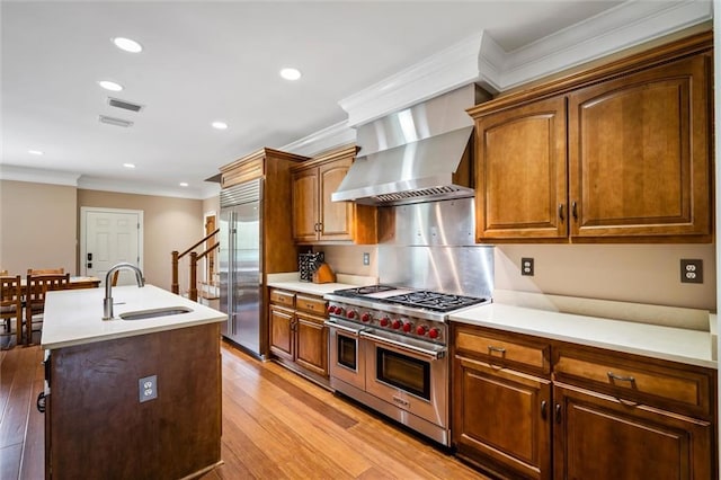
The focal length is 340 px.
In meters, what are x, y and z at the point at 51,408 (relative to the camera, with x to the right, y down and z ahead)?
(-1.43, 0.78, 1.56)

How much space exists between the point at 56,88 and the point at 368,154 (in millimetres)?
2685

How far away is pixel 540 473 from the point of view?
172 cm

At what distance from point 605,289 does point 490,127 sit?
1213 mm

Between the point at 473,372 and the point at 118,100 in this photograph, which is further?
the point at 118,100

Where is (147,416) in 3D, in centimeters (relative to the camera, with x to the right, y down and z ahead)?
(-113, 94, 179)

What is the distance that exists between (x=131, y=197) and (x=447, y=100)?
7416mm

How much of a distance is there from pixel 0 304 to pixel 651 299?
6.68 m

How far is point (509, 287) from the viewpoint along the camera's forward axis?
7.99 feet

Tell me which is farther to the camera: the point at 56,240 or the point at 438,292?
the point at 56,240

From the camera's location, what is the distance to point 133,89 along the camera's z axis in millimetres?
2881

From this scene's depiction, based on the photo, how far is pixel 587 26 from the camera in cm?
204

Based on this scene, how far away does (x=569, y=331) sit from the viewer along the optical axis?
1.70m

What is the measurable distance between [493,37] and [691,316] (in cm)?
195

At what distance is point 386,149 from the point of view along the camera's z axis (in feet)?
9.50

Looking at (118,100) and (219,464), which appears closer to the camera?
(219,464)

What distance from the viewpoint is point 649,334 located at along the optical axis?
1650mm

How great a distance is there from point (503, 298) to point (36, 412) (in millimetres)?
3713

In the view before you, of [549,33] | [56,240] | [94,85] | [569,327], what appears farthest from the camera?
[56,240]

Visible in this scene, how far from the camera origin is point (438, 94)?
251 cm

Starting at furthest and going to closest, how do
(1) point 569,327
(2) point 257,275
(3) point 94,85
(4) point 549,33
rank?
(2) point 257,275 > (3) point 94,85 > (4) point 549,33 > (1) point 569,327

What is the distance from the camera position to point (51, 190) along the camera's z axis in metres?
6.11

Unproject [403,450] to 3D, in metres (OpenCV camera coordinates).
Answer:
(0.28, 1.36, 2.19)
